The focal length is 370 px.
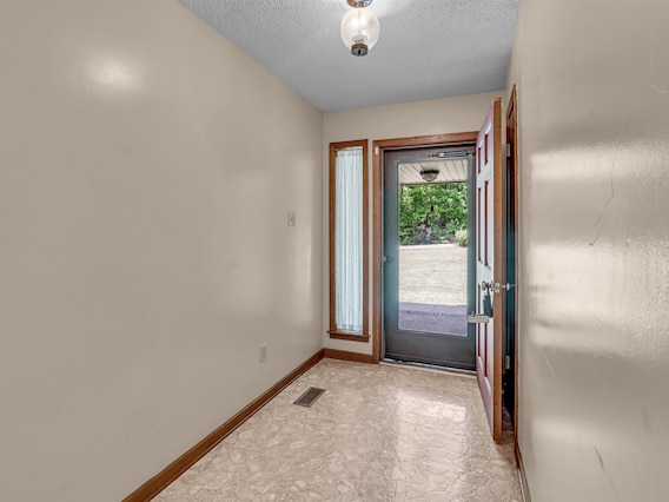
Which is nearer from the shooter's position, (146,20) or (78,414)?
(78,414)

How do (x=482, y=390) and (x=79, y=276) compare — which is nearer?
(x=79, y=276)

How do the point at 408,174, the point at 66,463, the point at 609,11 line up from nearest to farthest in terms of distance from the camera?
the point at 609,11
the point at 66,463
the point at 408,174

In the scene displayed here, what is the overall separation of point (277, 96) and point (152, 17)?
1.12 meters

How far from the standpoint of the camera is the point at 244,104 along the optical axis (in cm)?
242

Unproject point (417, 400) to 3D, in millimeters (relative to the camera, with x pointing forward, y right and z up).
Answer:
(2675, 617, -1099)

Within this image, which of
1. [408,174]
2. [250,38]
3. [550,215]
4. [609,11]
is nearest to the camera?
[609,11]

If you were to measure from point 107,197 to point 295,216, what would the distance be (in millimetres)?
1615

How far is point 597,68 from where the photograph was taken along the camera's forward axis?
70cm

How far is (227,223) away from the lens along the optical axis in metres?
2.28

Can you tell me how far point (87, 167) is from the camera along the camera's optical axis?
149cm

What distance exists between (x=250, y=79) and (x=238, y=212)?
2.99 ft

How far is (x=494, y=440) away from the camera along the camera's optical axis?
2124mm

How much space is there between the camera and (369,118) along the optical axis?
133 inches

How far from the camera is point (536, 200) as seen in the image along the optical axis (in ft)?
4.49

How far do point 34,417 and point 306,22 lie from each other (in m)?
2.19

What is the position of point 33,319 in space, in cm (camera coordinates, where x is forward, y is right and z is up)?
(132, -105, -24)

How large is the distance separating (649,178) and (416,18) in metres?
1.91

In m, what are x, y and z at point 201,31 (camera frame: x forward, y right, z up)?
(2.06, -0.73, 1.22)

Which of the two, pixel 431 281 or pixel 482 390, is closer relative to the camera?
pixel 482 390

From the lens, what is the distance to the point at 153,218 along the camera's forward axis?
70.2 inches

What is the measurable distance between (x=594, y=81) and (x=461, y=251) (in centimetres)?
293

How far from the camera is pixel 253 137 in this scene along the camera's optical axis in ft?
8.29
